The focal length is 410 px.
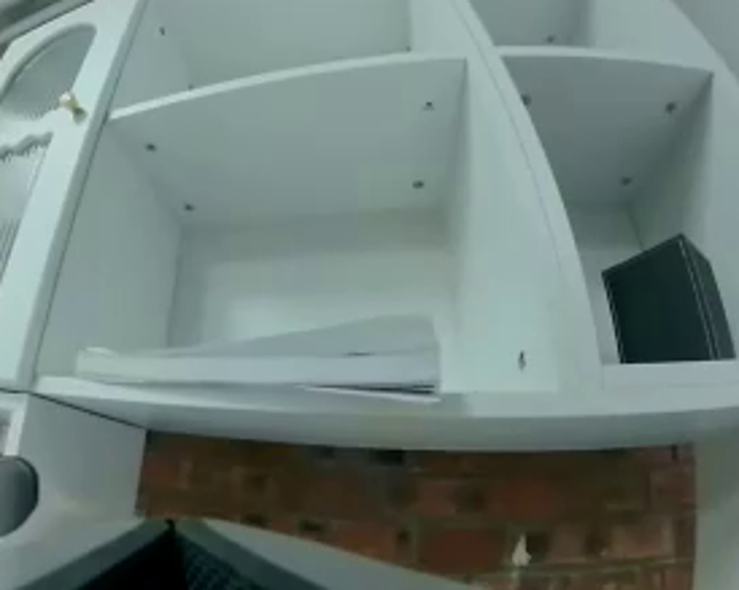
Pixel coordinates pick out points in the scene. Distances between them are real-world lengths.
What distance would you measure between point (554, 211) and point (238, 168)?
1.135ft

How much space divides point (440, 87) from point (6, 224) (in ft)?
1.552

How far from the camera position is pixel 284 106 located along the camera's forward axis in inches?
16.10

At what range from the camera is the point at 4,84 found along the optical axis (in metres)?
0.421

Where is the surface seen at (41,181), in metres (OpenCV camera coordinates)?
(-0.315, -0.126, 0.312)

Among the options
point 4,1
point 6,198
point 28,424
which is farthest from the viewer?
point 4,1

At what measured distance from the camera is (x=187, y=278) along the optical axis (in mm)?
547

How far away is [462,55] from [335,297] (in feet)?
1.011

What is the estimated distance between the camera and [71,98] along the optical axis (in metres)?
0.338

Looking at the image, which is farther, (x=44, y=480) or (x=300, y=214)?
(x=300, y=214)

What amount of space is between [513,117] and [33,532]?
1.746 ft

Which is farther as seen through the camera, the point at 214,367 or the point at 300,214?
the point at 300,214

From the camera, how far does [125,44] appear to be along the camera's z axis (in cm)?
42.4

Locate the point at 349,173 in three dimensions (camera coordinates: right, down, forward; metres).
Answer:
(-0.020, -0.150, 0.517)

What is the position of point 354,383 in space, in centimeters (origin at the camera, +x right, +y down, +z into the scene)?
(-0.7, 5.0, 23.5)

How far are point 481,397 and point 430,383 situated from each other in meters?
0.040

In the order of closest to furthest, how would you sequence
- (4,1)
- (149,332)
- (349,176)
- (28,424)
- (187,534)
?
1. (187,534)
2. (28,424)
3. (149,332)
4. (349,176)
5. (4,1)

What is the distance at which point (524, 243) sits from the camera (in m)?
0.331

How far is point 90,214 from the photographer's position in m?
0.339

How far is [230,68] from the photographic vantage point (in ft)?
2.135

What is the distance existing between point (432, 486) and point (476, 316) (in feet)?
0.707

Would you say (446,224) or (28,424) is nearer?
(28,424)

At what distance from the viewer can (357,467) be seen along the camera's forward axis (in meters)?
0.509
